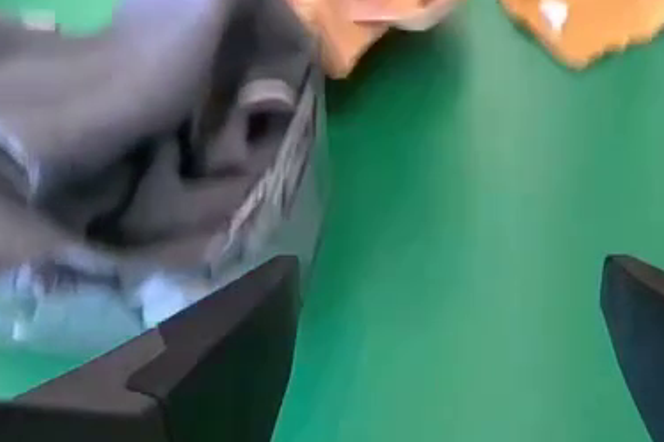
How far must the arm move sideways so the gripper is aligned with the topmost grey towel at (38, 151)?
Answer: 13.0 centimetres to the left or so.
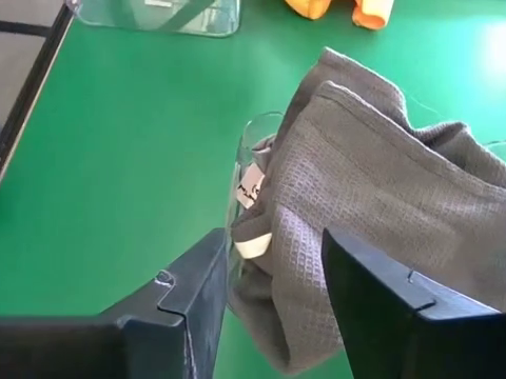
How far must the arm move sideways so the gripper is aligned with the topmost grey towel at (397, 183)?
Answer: 9.0 centimetres to the right or so.
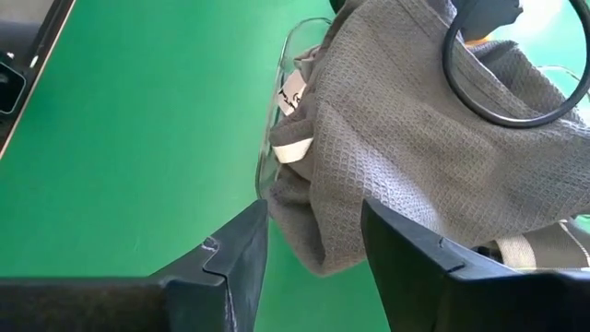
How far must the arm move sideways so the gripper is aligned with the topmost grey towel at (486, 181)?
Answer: 11.6 centimetres to the right or so.
